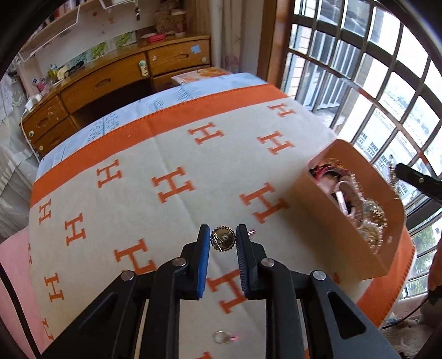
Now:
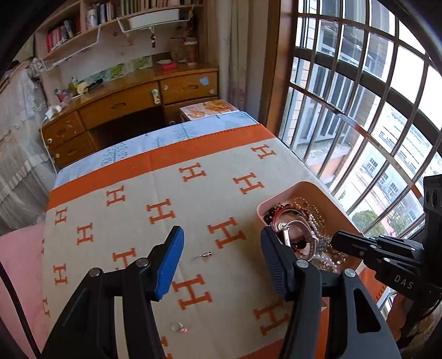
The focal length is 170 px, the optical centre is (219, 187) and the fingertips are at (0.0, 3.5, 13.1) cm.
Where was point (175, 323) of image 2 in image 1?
[220, 332]
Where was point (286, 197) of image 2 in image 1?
[322, 157]
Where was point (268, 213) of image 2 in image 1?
[311, 175]
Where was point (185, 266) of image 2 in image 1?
[220, 255]
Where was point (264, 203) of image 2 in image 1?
[309, 162]
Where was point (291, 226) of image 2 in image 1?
[338, 187]
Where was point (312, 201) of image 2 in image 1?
[347, 161]
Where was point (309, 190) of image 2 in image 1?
[345, 150]
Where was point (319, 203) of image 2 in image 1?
[354, 164]
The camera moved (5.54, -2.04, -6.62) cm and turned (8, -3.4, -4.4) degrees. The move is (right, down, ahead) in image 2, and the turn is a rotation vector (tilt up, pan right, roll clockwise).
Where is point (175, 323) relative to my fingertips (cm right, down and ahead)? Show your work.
In image 1: (220, 332)
Lens distortion: significant, but it mostly cancels in the depth
Without the rotation = (220, 332) rotated by (-8, 3.4, 4.4) degrees = (217, 379)
Shift in y = 379 - 323 = 56 px
Pixels from centre = 379 - 187 = 192 px
Depth = (focal length · move down - pixels from centre · move ahead) / shift = (170 · (-2.04) - 192 · (-6.62)) / 56 = (-346.8 - (-1271.04)) / 56 = 924.24 / 56 = 16.5 cm
Right of the camera ≈ -5.8 cm
Down from the camera ≈ 17.9 cm
Offset = (right, down, depth) - fingertips = (-5.8, 17.9, 16.5) - (0.0, 3.5, 13.1) = (-5.8, 14.4, 3.4) cm
Is that point where the fingertips would close? no
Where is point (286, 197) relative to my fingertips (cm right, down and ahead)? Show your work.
In image 1: (322, 157)
Lens distortion: too large to triangulate
Depth ≈ 28.0 cm
Right of the camera ≈ 11.5 cm
Down from the camera ≈ 1.7 cm
Offset = (right, down, depth) - fingertips = (11.5, 1.7, 28.0) - (0.0, 3.5, 13.1) = (11.5, -1.8, 14.9) cm
Is that point where the fingertips would close? no
